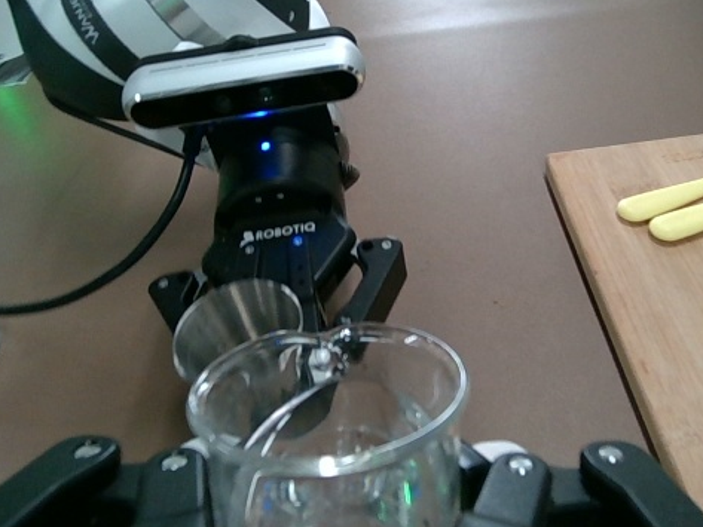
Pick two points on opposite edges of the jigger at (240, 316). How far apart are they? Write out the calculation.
Physical size ≈ 4.9 cm
Opposite edges: (173, 349), (292, 292)
Size in the image = sqrt((292 - 173)^2 + (349 - 292)^2) = 132 px
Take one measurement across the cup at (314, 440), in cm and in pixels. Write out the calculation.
Physical size ≈ 5.1 cm
Opposite edges: (202, 440), (458, 440)
Size in the image = 458 - 202 = 256 px
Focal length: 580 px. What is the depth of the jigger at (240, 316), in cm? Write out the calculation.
Distance from the camera = focal length * physical size / size in the image = 580 * 4.9 / 132 = 21.5 cm
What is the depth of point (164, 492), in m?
0.103
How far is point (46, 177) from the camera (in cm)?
55.8
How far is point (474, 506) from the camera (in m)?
0.101
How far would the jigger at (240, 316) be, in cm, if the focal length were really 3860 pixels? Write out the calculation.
Distance from the camera = focal length * physical size / size in the image = 3860 * 4.9 / 132 = 143.3 cm
